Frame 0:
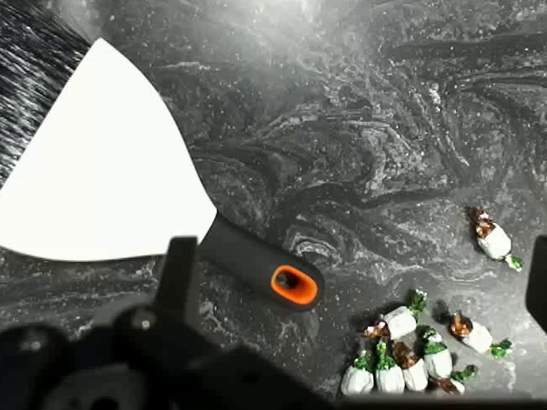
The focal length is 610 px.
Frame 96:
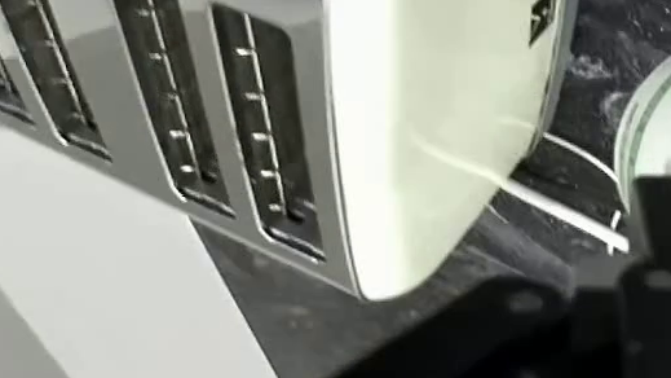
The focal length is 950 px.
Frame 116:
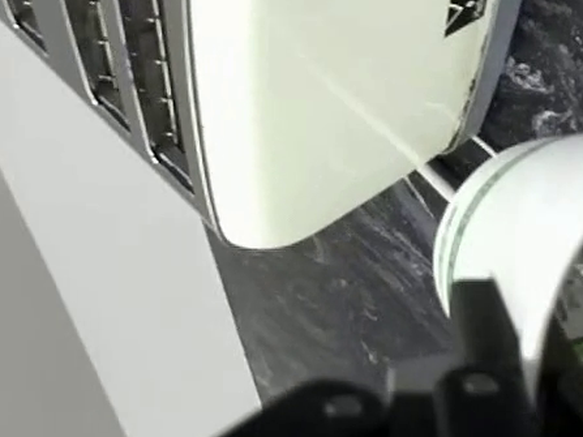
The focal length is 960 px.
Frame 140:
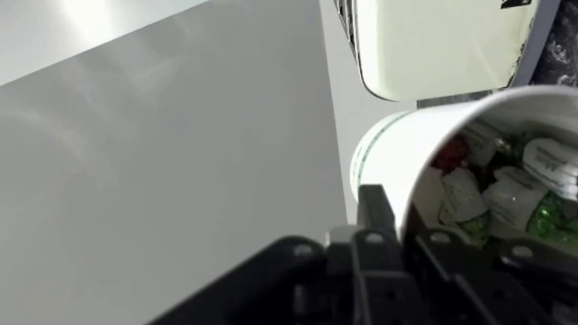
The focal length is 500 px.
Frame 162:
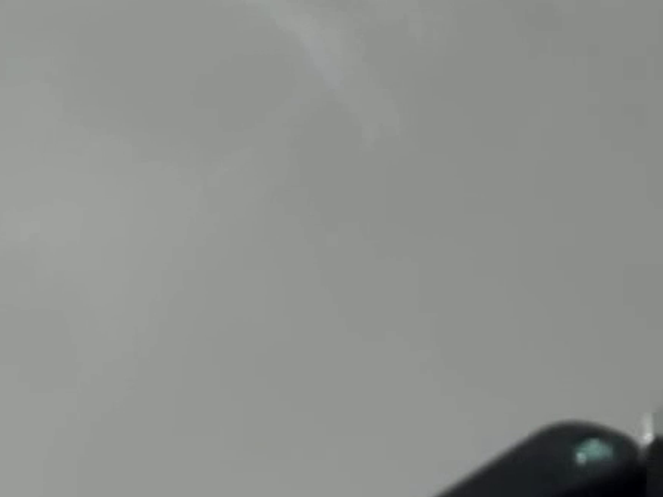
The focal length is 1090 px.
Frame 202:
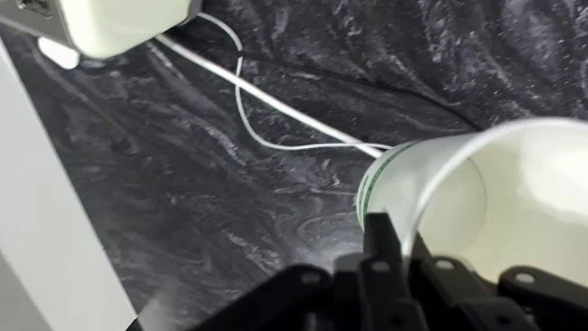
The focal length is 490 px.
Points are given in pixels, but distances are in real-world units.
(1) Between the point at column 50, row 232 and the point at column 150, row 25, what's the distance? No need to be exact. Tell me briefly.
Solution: My estimate is 0.62 m.
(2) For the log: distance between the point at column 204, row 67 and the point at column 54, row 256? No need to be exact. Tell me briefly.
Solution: I'd say 0.59 m.
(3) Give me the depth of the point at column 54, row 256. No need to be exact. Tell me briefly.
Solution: Close to 0.96 m.
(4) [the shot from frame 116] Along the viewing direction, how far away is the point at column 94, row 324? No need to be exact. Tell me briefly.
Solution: Close to 1.01 m.
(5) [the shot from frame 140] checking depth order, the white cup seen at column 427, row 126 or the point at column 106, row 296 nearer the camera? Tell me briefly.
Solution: The white cup seen at column 427, row 126.
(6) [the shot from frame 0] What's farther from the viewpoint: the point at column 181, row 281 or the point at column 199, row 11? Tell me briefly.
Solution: The point at column 199, row 11 is further away.
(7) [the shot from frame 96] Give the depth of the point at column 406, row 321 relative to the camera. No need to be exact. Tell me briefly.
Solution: 0.82 m from the camera.
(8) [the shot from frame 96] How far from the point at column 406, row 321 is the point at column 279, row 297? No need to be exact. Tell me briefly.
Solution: I get 0.16 m.
